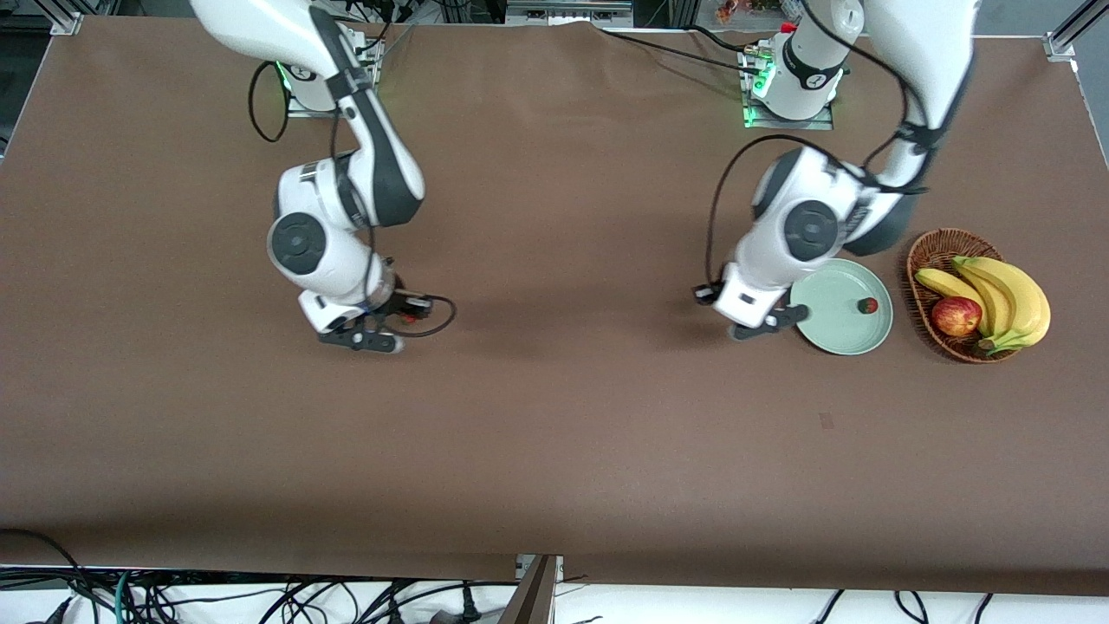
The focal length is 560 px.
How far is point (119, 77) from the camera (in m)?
1.290
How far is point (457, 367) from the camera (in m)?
1.073
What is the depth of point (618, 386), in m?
1.062
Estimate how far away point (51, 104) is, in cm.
127.1
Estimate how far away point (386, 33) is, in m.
1.319
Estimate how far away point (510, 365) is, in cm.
107.3
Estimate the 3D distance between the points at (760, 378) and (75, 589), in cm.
125.0
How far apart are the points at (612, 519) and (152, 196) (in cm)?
114.7
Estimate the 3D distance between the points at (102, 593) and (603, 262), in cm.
105.7
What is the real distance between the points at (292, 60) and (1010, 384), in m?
1.299
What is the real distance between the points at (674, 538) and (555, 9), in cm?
195.2
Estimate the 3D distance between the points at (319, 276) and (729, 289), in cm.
52.7
